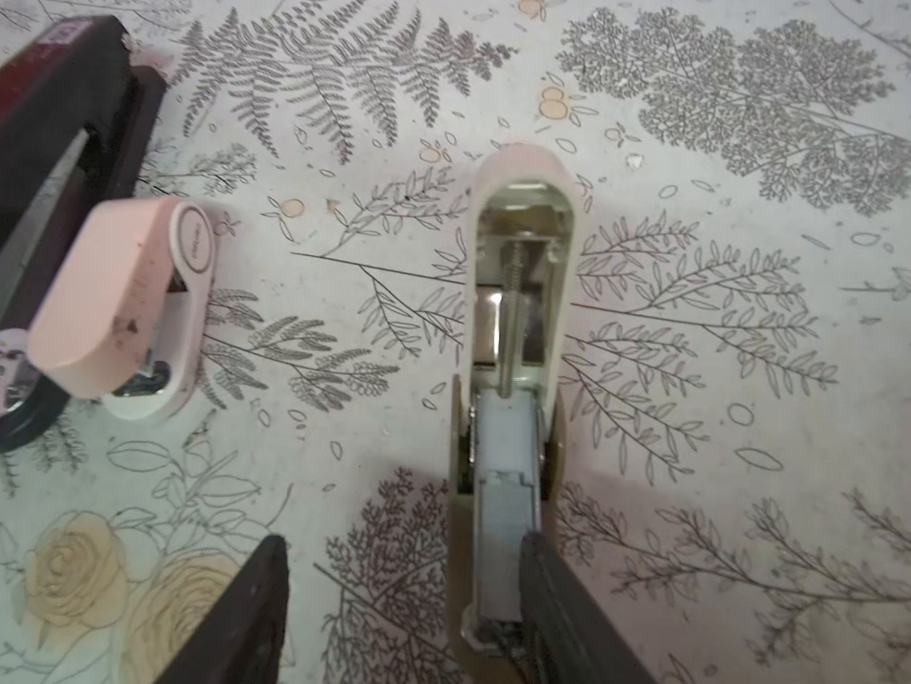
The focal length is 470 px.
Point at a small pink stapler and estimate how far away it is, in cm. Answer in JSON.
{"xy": [116, 328], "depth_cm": 11.9}
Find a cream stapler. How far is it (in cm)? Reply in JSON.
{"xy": [507, 426], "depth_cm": 11.5}
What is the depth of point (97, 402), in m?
0.15
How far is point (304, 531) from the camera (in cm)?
13.0
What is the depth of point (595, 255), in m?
0.16
